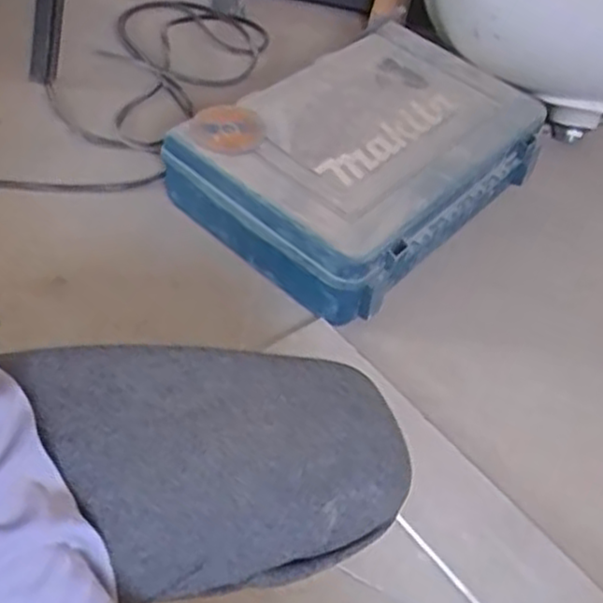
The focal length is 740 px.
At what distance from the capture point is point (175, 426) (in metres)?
0.402

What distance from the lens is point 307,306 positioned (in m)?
0.838

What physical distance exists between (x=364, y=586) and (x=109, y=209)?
1.710ft

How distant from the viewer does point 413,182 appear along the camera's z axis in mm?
844

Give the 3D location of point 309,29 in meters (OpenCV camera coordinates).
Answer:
(0.014, -0.448, 1.193)

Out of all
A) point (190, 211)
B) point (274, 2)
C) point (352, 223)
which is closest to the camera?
point (352, 223)

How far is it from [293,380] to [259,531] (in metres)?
0.083

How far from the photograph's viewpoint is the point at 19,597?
1.085 ft

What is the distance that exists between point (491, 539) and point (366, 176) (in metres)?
0.401

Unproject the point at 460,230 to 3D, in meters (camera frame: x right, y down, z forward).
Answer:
(0.214, -0.096, 0.988)

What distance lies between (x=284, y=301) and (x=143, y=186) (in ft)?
0.779

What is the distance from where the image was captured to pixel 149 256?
0.864 metres

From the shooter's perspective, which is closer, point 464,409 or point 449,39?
point 464,409

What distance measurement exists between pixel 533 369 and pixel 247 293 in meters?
0.345

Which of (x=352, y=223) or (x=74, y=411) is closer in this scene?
(x=74, y=411)

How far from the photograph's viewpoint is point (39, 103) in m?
1.014

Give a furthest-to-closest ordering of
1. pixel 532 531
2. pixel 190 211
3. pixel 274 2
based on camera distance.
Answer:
pixel 274 2 → pixel 190 211 → pixel 532 531

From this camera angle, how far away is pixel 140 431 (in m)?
0.400

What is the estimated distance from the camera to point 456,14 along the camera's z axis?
3.255 feet

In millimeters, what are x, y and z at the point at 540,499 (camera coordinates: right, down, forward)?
(234, 194, 732)

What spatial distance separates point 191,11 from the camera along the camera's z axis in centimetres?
115.1

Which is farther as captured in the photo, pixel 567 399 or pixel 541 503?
pixel 567 399

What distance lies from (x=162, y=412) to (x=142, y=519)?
0.180 ft
